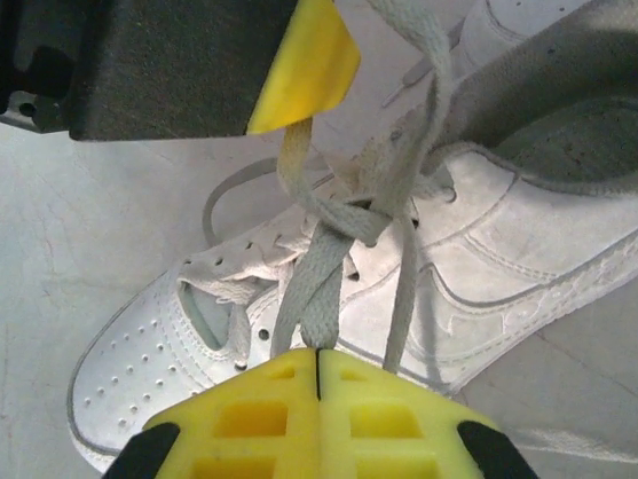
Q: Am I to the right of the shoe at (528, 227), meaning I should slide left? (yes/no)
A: no
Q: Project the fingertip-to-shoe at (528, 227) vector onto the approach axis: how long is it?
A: roughly 3.8 centimeters
